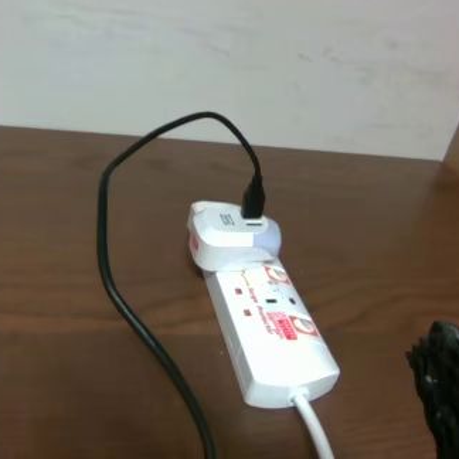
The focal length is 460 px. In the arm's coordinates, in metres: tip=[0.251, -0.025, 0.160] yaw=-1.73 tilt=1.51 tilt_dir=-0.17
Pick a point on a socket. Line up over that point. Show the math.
Socket: pixel (276, 325)
Going straight down, the gripper lands: below the picture
Error right in the picture ≈ 0.084 m
Error up in the picture ≈ 0.169 m
Picture right, in the arm's axes = (cos(yaw), sin(yaw)) = (cos(-1.73), sin(-1.73)) = (-0.159, -0.987)
Picture up, in the arm's axes = (-sin(yaw), cos(yaw)) = (0.987, -0.159)
Move = error right × picture right + error up × picture up = 0.084 × (-0.159, -0.987) + 0.169 × (0.987, -0.159) = (0.153, -0.110) m
Target = tip + move = (0.251, -0.025) + (0.153, -0.110) = (0.404, -0.135) m
Distance to move = √(0.153² + (-0.110)²) = 0.188 m
Already lined up (within 0.02 m)? 0.188 ≥ 0.02, so no
